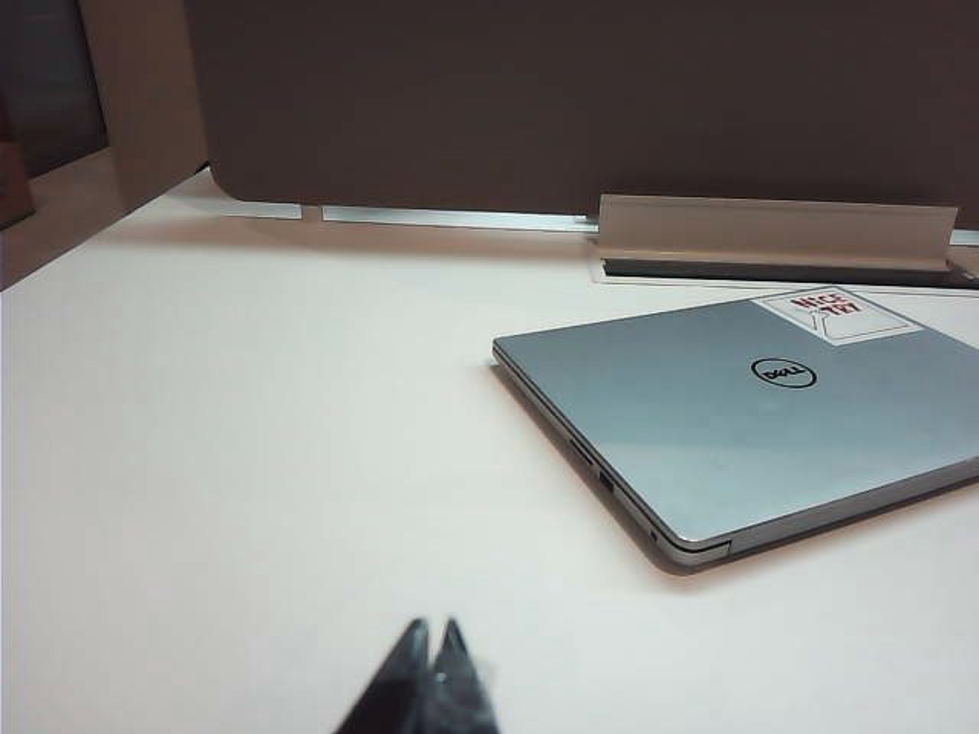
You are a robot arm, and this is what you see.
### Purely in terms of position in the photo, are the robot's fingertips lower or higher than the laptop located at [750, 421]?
lower

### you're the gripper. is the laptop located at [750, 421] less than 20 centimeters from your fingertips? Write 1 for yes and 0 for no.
0

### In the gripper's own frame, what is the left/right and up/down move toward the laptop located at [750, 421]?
15.3 centimeters to the right, 14.7 centimeters down

